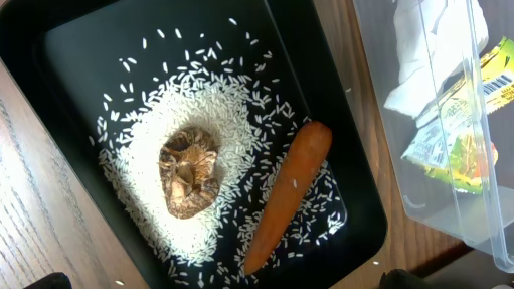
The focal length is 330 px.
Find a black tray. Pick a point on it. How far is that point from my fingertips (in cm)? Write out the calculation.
Where the fingertips would meet: at (224, 288), depth ~ 9.5 cm
Black tray: at (75, 51), depth ~ 21.3 cm
Ahead = object depth - fingertip depth = 21.3 - 9.5 = 11.8 cm
Right of the fingertips ~ -9.8 cm
Down from the fingertips ~ -11.3 cm
Distance = sqrt(ahead**2 + right**2 + down**2) = sqrt(11.8**2 + (-9.8)**2 + (-11.3)**2) = 19.1 cm
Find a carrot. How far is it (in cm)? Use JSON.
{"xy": [284, 196], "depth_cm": 25.6}
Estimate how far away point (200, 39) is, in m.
0.236
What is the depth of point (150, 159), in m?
0.239
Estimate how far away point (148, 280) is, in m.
0.244
